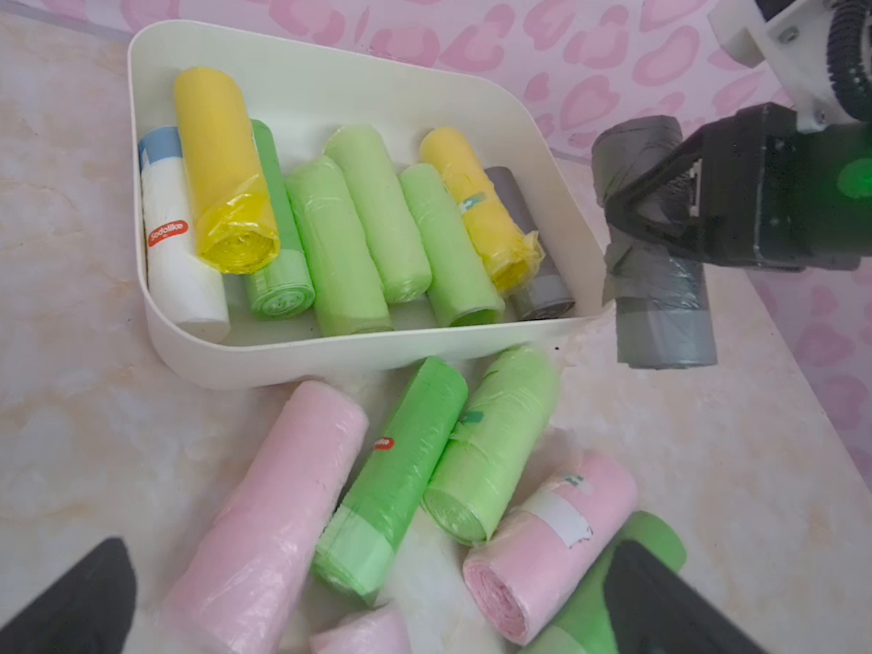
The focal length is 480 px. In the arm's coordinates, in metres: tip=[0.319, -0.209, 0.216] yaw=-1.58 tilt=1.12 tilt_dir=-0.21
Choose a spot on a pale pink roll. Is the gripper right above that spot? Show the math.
Pale pink roll: pixel (227, 605)
Going straight down, the gripper lands at: (231, 616)
Error right in the picture ≈ -0.002 m
Error up in the picture ≈ 0.004 m
Picture right, in the arm's axes = (cos(yaw), sin(yaw)) = (cos(-1.58), sin(-1.58)) = (-0.009, -1.000)
Picture up, in the arm's axes = (-sin(yaw), cos(yaw)) = (1.000, -0.009)
Move = error right · picture right + error up · picture up = -0.002 · (-0.009, -1.000) + 0.004 · (1.000, -0.009) = (0.004, 0.002) m
Goal = tip + move = (0.319, -0.209) + (0.004, 0.002) = (0.323, -0.207) m
Length of the move = √(0.004² + 0.002²) = 0.004 m
Lined up (within 0.02 m)? 0.004 < 0.02, so yes
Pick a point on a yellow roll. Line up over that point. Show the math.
Yellow roll: pixel (236, 227)
Going straight down, the gripper lands at: (231, 616)
Error right in the picture ≈ -0.032 m
Error up in the picture ≈ 0.176 m
Picture right, in the arm's axes = (cos(yaw), sin(yaw)) = (cos(-1.58), sin(-1.58)) = (-0.009, -1.000)
Picture up, in the arm's axes = (-sin(yaw), cos(yaw)) = (1.000, -0.009)
Move = error right · picture right + error up · picture up = -0.032 · (-0.009, -1.000) + 0.176 · (1.000, -0.009) = (0.176, 0.030) m
Goal = tip + move = (0.319, -0.209) + (0.176, 0.030) = (0.495, -0.179) m
Length of the move = √(0.176² + 0.030²) = 0.179 m
Lined up before the move (within 0.02 m)? 0.179 ≥ 0.02, so no
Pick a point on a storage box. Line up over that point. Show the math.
Storage box: pixel (314, 88)
Going straight down, the gripper lands at: (231, 616)
Error right in the picture ≈ 0.012 m
Error up in the picture ≈ 0.369 m
Picture right, in the arm's axes = (cos(yaw), sin(yaw)) = (cos(-1.58), sin(-1.58)) = (-0.009, -1.000)
Picture up, in the arm's axes = (-sin(yaw), cos(yaw)) = (1.000, -0.009)
Move = error right · picture right + error up · picture up = 0.012 · (-0.009, -1.000) + 0.369 · (1.000, -0.009) = (0.369, -0.015) m
Goal = tip + move = (0.319, -0.209) + (0.369, -0.015) = (0.688, -0.224) m
Length of the move = √(0.369² + (-0.015)²) = 0.369 m
Lined up before the move (within 0.02 m)? 0.369 ≥ 0.02, so no
